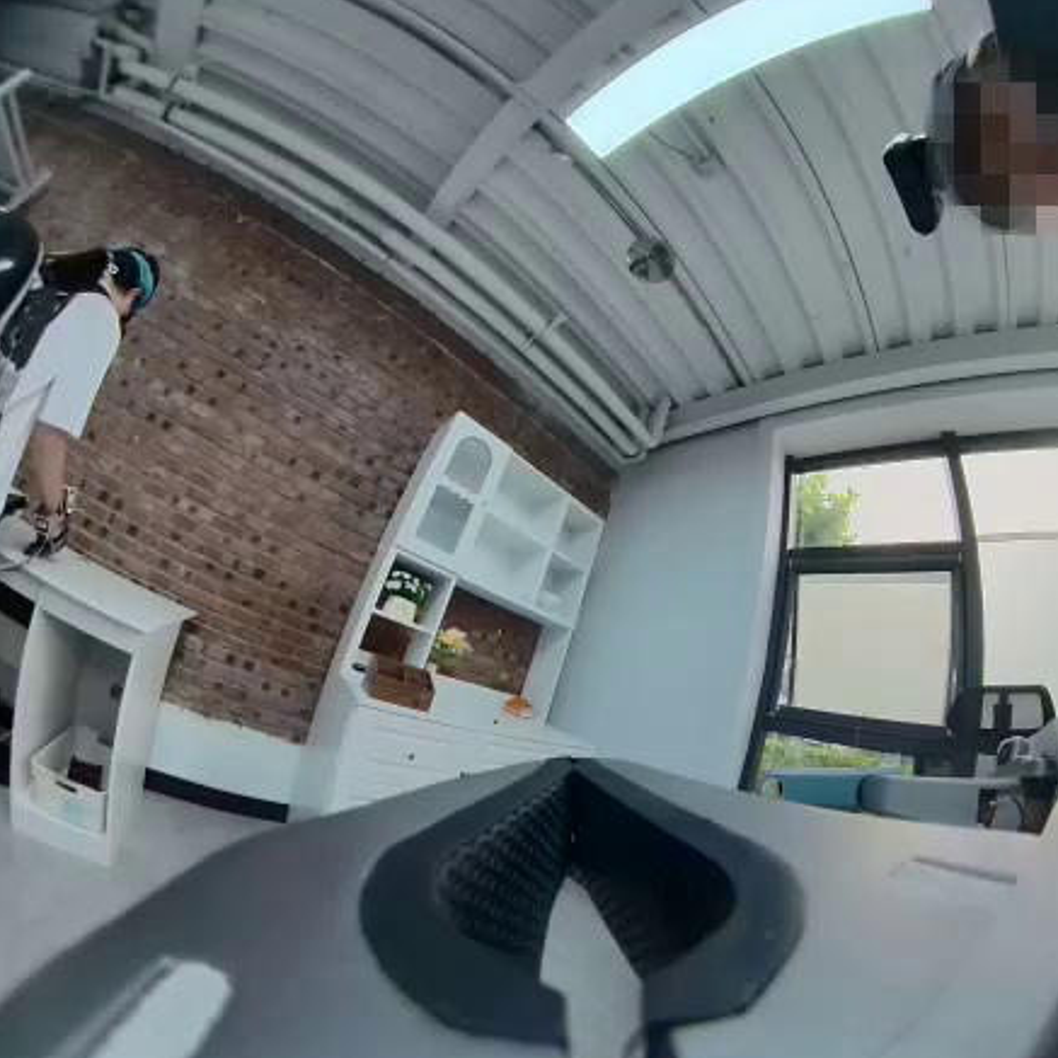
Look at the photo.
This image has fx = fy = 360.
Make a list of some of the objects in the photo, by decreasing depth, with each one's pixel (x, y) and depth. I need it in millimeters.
- white cabinet: [475, 516]; 1531 mm
- potted plant: [451, 645]; 1490 mm
- potted plant: [405, 591]; 1378 mm

